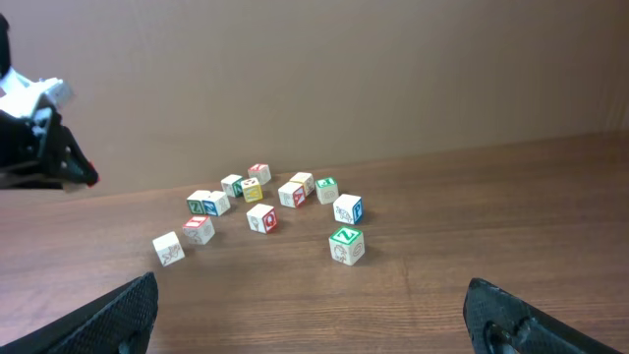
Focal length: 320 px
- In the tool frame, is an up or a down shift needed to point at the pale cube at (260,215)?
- down
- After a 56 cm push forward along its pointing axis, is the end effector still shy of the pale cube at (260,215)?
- no
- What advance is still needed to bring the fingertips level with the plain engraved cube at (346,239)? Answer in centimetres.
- 23.6 cm
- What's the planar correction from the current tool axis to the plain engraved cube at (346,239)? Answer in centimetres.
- right by 3.9 cm, down by 15.0 cm
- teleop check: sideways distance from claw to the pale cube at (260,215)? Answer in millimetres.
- left by 74 mm
